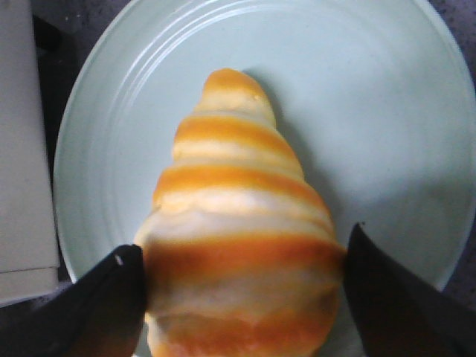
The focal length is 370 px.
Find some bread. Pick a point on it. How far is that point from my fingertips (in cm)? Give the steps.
Where the fingertips would meet: at (245, 270), depth ≈ 11.7 cm
Bread: at (242, 245), depth ≈ 10.9 cm
Ahead = object depth - fingertip depth = 10.9 - 11.7 = -0.8 cm
Right of the fingertips ≈ -0.1 cm
Down from the fingertips ≈ -0.9 cm
Total distance = sqrt(ahead^2 + right^2 + down^2) = sqrt((-0.8)^2 + (-0.1)^2 + (-0.9)^2) = 1.2 cm
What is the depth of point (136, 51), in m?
0.204
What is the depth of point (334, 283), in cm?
11.5
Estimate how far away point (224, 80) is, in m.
0.161
